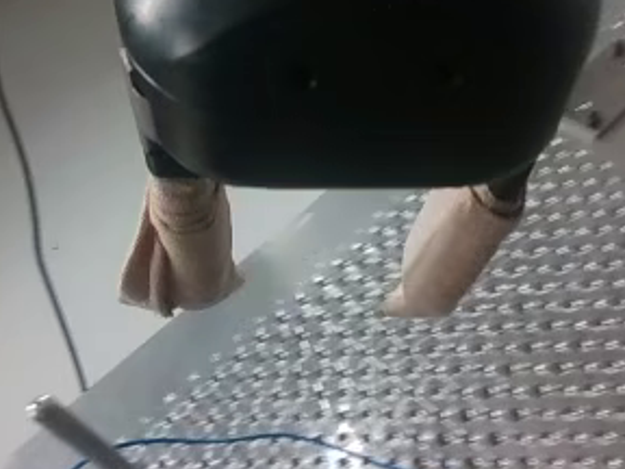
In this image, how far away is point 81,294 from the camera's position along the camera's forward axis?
1390 mm

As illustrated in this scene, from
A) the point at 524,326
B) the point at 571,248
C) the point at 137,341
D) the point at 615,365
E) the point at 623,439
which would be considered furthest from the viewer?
the point at 137,341

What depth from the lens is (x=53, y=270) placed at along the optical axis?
144.5 cm

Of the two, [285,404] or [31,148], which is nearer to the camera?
[285,404]

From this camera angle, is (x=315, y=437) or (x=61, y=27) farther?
(x=61, y=27)

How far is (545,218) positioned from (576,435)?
0.154 meters

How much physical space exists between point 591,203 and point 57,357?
1.136 meters

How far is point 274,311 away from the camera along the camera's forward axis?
455mm

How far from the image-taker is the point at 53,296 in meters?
1.395

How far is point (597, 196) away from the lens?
0.464 m

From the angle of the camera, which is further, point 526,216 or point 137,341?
point 137,341

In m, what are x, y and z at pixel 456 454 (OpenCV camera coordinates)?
(0.081, 0.124, 0.372)

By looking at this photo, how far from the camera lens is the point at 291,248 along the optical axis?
1.594ft

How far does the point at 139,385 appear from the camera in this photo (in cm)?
43.8

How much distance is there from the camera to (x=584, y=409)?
37.6cm

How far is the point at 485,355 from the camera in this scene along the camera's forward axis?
0.407 metres

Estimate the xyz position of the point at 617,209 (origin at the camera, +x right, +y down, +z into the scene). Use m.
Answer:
(0.204, -0.017, 0.454)

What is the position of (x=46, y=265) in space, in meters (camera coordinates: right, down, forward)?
(-0.596, 0.070, 1.455)

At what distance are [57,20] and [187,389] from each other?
6.461 feet

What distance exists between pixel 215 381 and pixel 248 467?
6.4 cm

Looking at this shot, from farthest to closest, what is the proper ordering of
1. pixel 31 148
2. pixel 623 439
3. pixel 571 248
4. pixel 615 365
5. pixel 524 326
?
1. pixel 31 148
2. pixel 571 248
3. pixel 524 326
4. pixel 615 365
5. pixel 623 439

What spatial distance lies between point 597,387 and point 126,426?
0.944ft

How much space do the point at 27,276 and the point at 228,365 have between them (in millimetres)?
1169
